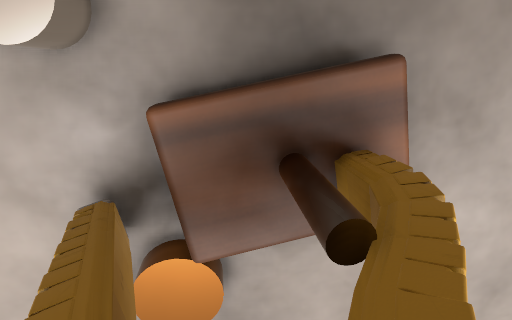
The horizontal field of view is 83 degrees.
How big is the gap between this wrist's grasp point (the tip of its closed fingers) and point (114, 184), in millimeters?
68

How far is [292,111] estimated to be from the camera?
5.57 inches

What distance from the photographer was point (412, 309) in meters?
0.060

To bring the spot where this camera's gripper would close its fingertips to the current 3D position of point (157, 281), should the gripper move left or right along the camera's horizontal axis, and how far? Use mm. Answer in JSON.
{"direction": "left", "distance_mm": 43}

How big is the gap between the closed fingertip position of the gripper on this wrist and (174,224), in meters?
0.044

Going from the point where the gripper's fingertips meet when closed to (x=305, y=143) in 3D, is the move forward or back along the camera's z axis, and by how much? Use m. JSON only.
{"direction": "back", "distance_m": 0.019}

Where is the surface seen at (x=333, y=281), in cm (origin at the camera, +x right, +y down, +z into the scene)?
(5.6, 8.8, 21.1)

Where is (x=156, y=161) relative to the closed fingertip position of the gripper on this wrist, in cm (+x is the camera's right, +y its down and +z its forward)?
(-4.3, -1.9, 0.2)

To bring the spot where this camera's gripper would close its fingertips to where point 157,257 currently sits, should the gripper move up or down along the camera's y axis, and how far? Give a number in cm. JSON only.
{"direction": "down", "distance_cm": 3.7}

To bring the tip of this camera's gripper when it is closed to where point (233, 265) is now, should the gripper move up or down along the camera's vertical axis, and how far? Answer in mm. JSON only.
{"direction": "down", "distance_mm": 51}

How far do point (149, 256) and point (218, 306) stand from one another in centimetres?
5.2

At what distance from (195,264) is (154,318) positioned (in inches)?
1.76

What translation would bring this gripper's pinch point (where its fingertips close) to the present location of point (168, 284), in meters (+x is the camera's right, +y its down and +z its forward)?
(-0.037, 0.053, 0.004)

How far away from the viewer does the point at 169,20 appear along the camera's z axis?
148 millimetres

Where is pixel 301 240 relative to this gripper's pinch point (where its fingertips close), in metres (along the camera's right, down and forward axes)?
(0.045, 0.034, 0.030)

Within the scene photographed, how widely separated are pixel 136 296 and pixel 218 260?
5.1 centimetres

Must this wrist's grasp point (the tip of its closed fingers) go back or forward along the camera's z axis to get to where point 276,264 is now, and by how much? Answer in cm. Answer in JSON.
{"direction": "forward", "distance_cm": 3.4}

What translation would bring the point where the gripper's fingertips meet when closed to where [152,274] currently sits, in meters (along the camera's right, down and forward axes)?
(-0.045, 0.045, 0.001)

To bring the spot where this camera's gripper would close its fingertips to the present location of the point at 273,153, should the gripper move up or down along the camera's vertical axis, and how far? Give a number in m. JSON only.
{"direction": "up", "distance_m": 0.023}

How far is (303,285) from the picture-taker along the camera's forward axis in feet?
0.685
